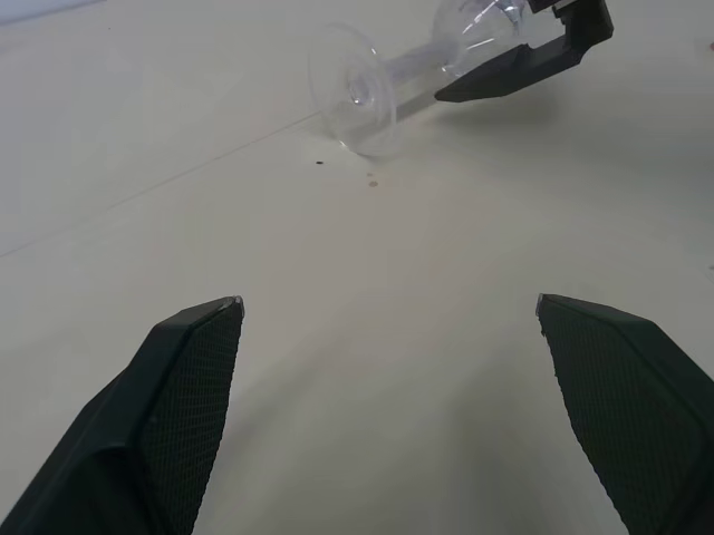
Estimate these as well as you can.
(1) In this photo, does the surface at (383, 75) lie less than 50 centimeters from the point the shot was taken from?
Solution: yes
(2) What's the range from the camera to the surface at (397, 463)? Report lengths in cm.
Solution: That's 12.3 centimeters.
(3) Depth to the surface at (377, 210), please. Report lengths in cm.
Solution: Somewhere near 21.0 centimeters.
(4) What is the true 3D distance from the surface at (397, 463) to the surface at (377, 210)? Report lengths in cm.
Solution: 12.0 centimeters
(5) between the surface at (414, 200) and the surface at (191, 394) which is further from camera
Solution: The surface at (414, 200) is deeper.
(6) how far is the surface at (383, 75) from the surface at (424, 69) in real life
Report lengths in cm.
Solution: My estimate is 4.3 centimeters.
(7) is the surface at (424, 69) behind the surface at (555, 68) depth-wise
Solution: yes
